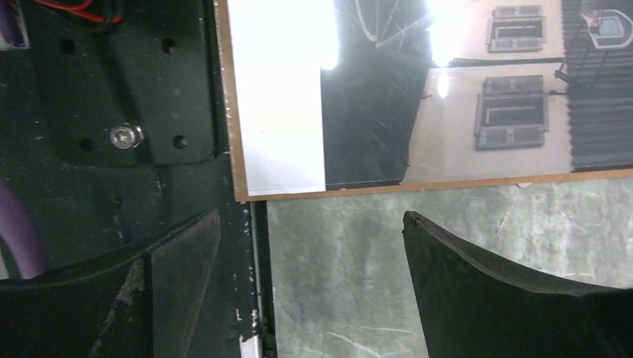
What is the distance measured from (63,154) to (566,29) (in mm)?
238

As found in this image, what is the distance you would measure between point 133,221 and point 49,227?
0.126 ft

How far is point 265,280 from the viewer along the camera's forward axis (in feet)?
0.575

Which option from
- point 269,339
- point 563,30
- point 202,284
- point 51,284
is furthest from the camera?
point 269,339

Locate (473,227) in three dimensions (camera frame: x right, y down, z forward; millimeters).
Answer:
(83, 27, 176)

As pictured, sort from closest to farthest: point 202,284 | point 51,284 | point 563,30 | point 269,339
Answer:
1. point 51,284
2. point 202,284
3. point 563,30
4. point 269,339

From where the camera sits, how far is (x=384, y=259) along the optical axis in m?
0.177

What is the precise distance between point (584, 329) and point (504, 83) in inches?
5.24

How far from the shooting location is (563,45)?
15.1cm

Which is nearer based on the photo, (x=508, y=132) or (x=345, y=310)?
(x=508, y=132)

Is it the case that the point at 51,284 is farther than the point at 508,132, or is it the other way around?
the point at 508,132

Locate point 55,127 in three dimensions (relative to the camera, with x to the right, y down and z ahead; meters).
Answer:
(-0.117, -0.022, 0.140)

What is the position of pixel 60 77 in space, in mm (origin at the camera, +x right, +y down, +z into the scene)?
(-111, -42, 135)

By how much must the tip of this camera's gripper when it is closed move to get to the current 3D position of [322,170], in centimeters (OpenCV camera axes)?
(0.6, -2.2, 0.7)

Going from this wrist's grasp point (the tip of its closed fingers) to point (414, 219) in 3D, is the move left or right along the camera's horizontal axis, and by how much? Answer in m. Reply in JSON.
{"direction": "right", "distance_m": 0.043}

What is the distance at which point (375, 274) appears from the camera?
17.9 cm

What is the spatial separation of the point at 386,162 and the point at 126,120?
120mm

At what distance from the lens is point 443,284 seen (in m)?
0.099

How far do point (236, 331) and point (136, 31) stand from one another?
157 millimetres

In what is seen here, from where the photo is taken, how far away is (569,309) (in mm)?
49

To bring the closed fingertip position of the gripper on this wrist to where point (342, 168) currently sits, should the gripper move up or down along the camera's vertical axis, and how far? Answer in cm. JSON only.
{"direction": "up", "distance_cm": 2.3}

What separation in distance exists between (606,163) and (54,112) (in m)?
0.267

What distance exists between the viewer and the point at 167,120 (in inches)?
5.62

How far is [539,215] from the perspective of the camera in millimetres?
178

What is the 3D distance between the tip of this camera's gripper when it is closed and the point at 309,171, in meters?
0.022

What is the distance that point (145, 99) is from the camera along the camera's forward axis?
140mm

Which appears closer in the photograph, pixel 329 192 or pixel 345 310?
pixel 329 192
